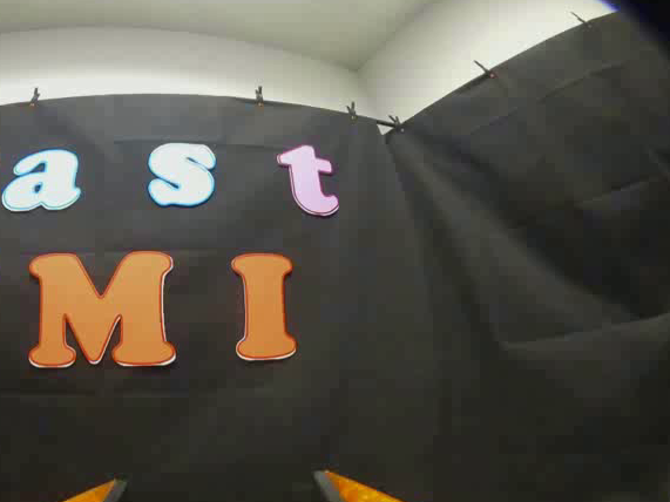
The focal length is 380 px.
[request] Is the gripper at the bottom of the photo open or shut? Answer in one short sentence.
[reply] The gripper is open, with its two fingertips apart.
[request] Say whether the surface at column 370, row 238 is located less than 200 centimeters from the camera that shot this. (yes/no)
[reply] Yes
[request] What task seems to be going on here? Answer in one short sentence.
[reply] No clear task is under way; the gripper is just facing a dark cloth backdrop with letters on it.
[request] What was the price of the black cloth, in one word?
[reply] Unknown
